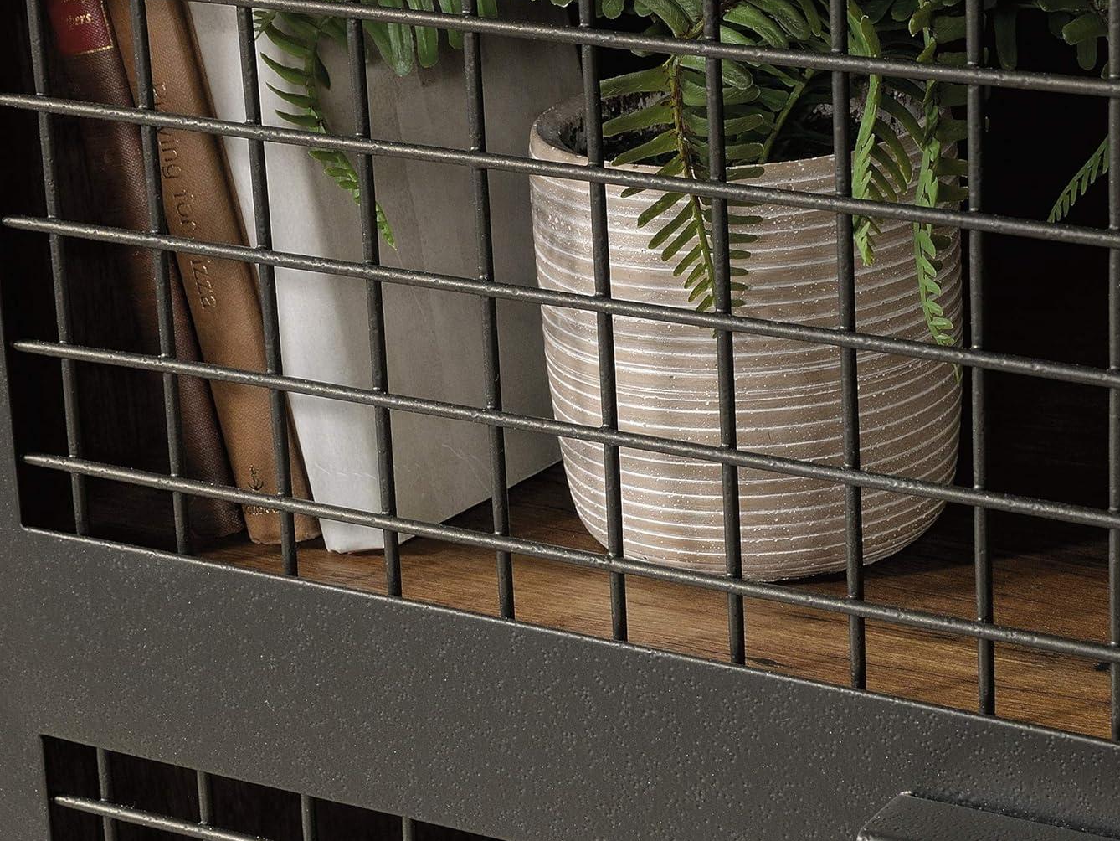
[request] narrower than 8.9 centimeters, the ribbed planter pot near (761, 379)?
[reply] Nope.
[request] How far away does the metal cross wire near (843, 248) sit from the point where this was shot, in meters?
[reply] It's roughly 0.696 meters from the lens.
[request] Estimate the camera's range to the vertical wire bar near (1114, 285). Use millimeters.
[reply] 670 millimeters or so.
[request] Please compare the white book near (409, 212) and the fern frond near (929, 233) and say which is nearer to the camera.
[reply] I'd say the fern frond.
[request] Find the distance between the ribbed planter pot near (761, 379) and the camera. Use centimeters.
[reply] About 79.0 centimeters from the camera.
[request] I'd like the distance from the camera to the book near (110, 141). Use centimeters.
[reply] Around 82.5 centimeters.
